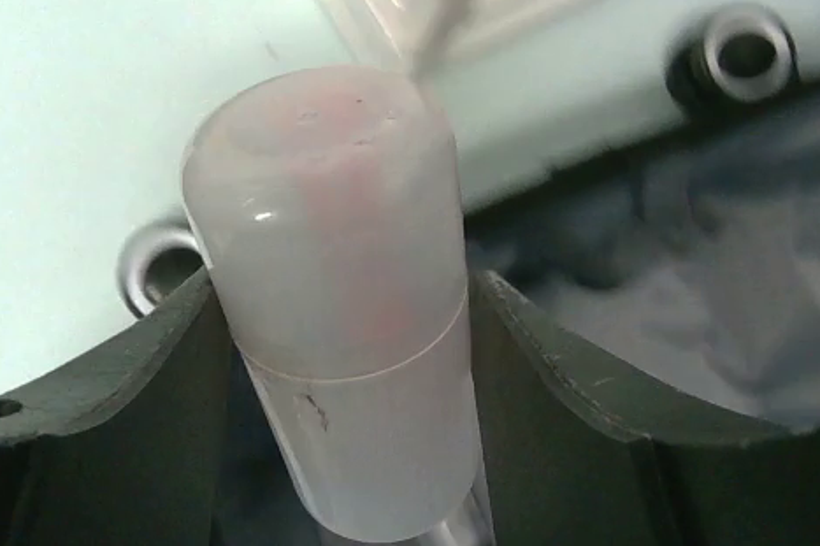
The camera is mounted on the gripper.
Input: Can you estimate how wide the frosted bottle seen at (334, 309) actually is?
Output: 48 millimetres, roughly.
